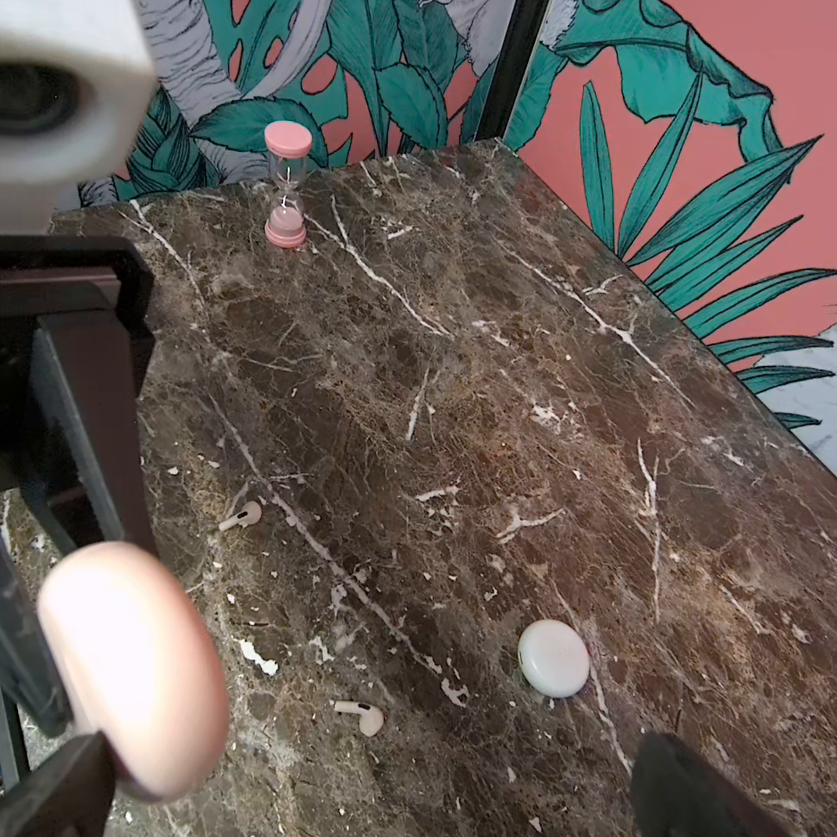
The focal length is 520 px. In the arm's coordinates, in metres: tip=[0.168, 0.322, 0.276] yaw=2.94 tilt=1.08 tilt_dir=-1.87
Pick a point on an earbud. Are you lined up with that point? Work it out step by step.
Earbud: pixel (372, 717)
Spot straight below the gripper: (292, 823)
Offset right in the image ≈ 0.047 m
Offset up in the image ≈ 0.053 m
Image right, in the arm's axes = (cos(yaw), sin(yaw)) = (cos(2.94), sin(2.94)) = (-0.980, 0.200)
Image up, in the arm's axes = (-sin(yaw), cos(yaw)) = (-0.200, -0.980)
Move = offset right × image right + offset up × image up = 0.047 × (-0.980, 0.200) + 0.053 × (-0.200, -0.980) = (-0.057, -0.043) m
Goal = tip + move = (0.168, 0.322) + (-0.057, -0.043) = (0.111, 0.279) m
Distance to move = √((-0.057)² + (-0.043)²) = 0.071 m
Lined up (within 0.02 m)? 0.071 ≥ 0.02, so no
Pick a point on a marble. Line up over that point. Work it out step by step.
Marble: pixel (503, 454)
Spot straight below the gripper: (292, 823)
Offset right in the image ≈ 0.169 m
Offset up in the image ≈ 0.260 m
Image right, in the arm's axes = (cos(yaw), sin(yaw)) = (cos(2.94), sin(2.94)) = (-0.980, 0.200)
Image up, in the arm's axes = (-sin(yaw), cos(yaw)) = (-0.200, -0.980)
Move = offset right × image right + offset up × image up = 0.169 × (-0.980, 0.200) + 0.260 × (-0.200, -0.980) = (-0.218, -0.221) m
Goal = tip + move = (0.168, 0.322) + (-0.218, -0.221) = (-0.050, 0.101) m
Distance to move = √((-0.218)² + (-0.221)²) = 0.310 m
Already lined up (within 0.02 m)? 0.310 ≥ 0.02, so no
